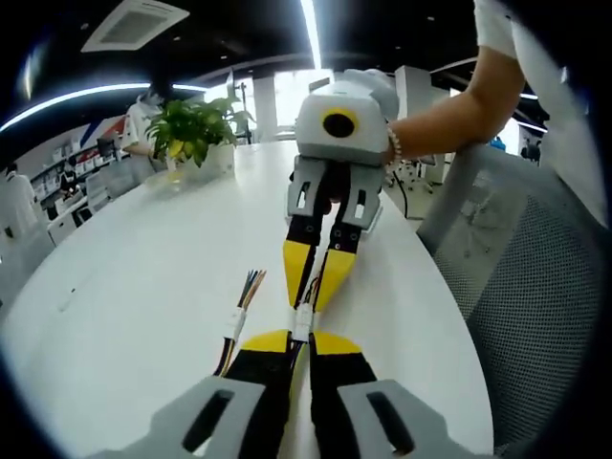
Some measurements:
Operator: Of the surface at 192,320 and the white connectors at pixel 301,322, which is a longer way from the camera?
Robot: the surface at 192,320
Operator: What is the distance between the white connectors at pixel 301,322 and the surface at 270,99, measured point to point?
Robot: around 588.1 cm
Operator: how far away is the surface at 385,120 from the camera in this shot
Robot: around 13.9 cm
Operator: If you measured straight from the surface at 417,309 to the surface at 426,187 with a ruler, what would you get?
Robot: around 339.2 cm
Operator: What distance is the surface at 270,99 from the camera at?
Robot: around 452.9 cm
